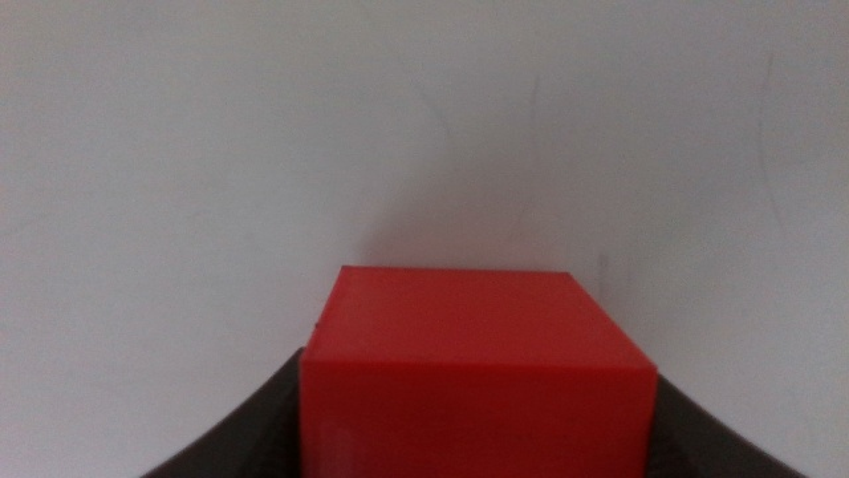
Query: In this wrist-cam shot, should you move up or down to point straight at the red cube near <478, 372>?
Result: Up.
Query: Give the lateral move that would center the gripper on the red cube near <478, 372>.
Result: Right: 0.002 meters.
